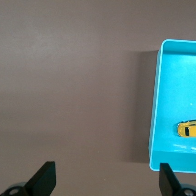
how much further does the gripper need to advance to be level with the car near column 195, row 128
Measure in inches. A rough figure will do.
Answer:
13 inches in the pointing direction.
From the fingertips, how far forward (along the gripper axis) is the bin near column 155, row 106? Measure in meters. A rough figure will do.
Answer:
0.28 meters along the approach axis.
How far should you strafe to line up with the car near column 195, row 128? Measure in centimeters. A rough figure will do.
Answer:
22 centimeters to the right, approximately.
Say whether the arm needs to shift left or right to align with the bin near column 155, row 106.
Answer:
I'm going with right.
